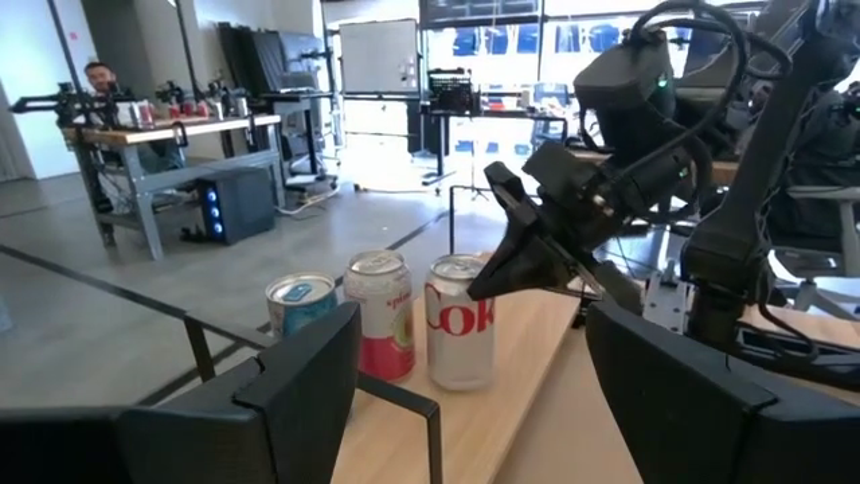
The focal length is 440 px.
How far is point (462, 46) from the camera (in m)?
4.160
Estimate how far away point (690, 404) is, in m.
0.070
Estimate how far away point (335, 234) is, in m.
3.455
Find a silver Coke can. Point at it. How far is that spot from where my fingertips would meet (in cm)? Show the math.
Where the fingertips would meet: pixel (474, 322), depth: about 11.0 cm
Silver Coke can: pixel (462, 323), depth: about 37.6 cm
Forward = object depth - fingertip depth = 37.6 - 11.0 = 26.6 cm
Right of the fingertips: about 1.5 cm
Down from the fingertips: about 4.7 cm
Total distance = sqrt(forward^2 + right^2 + down^2) = sqrt(26.6^2 + 1.5^2 + 4.7^2) = 27.1 cm
